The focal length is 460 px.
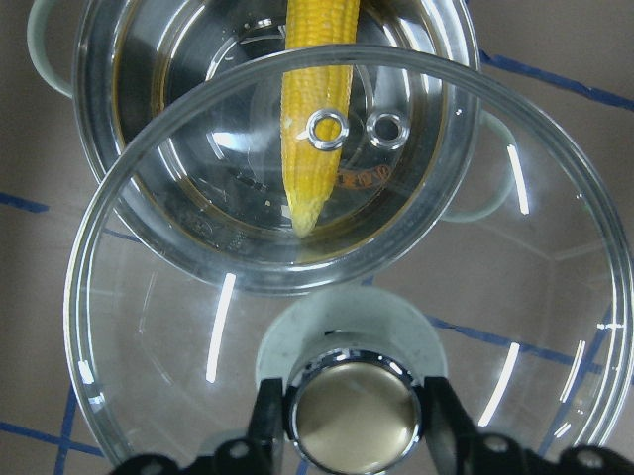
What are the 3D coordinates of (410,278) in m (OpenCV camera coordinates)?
(0.086, 0.038, 0.432)

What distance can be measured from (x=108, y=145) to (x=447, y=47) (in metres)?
0.21

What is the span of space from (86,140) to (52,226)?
0.627 ft

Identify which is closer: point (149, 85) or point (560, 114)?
point (149, 85)

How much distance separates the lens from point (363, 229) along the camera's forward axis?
310mm

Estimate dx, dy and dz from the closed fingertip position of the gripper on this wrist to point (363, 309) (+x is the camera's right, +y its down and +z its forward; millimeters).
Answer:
(4, -32, 3)

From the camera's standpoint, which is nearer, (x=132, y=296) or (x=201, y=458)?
(x=201, y=458)

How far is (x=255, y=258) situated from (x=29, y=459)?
1.259 ft

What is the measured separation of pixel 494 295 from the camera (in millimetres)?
435

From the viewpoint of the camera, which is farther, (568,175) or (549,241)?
(549,241)

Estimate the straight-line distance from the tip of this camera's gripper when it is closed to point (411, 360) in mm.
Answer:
26

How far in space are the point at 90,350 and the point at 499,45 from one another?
1.240 ft

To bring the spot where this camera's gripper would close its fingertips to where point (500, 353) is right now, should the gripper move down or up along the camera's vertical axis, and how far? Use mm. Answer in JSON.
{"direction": "down", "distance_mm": 56}

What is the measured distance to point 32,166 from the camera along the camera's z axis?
0.41 m

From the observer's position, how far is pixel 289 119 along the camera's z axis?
0.31m

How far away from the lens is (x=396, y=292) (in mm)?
435

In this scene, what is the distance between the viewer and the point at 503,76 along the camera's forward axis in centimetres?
39.3

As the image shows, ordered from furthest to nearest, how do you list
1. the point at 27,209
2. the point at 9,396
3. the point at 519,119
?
the point at 9,396, the point at 27,209, the point at 519,119

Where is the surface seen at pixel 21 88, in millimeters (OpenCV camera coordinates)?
(-258, -129, 397)

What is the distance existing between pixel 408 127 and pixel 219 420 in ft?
1.02

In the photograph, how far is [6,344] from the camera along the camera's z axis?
0.45 m

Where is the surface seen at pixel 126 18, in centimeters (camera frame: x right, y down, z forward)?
(-11.4, -12.9, 27.0)

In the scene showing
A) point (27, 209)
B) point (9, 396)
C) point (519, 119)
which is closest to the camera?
point (519, 119)

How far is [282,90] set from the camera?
30.7 cm

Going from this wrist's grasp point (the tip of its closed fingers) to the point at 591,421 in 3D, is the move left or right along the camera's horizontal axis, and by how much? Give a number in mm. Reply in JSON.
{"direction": "right", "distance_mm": 108}

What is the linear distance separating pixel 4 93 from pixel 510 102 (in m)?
0.42

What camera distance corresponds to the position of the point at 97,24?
26.1cm
